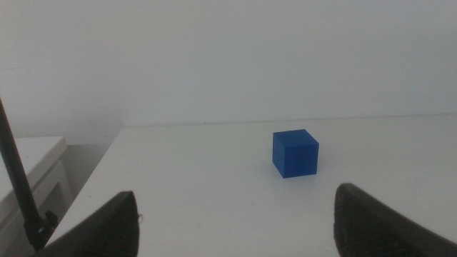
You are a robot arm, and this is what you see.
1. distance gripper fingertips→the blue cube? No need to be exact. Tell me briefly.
About 34 cm straight-line.
